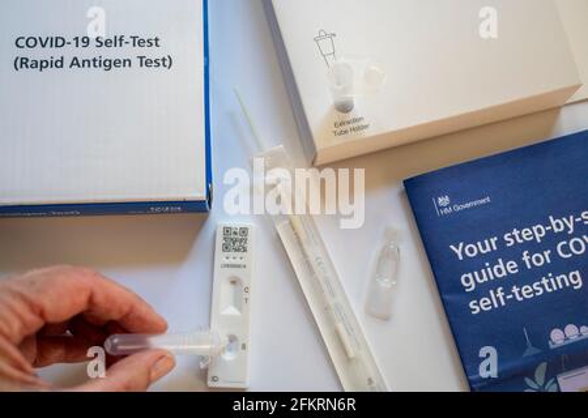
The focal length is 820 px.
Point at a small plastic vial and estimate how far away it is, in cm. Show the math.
Location: (384, 282)
Edges: (378, 318), (392, 241)
Span in pixels = √((392 - 378)² + (318 - 241)²) = 78 px
Physical span ≈ 3.9 cm
Depth = focal length × physical span / span in pixels = 820 × 3.9 / 78 = 41.0 cm
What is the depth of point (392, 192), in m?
0.418
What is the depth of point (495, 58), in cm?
40.4
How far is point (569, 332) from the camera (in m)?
0.398
